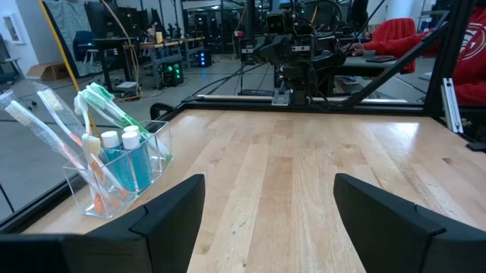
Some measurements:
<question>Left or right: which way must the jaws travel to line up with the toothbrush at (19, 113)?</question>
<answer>left</answer>
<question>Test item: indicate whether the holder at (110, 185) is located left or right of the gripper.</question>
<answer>left</answer>
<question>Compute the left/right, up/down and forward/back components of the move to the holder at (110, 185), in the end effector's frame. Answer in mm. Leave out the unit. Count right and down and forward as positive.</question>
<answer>(-202, 125, 207)</answer>
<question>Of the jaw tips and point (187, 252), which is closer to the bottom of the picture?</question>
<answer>point (187, 252)</answer>
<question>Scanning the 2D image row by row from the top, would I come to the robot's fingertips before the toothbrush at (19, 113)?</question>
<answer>no</answer>
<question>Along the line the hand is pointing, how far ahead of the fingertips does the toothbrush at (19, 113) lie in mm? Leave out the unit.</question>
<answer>193</answer>
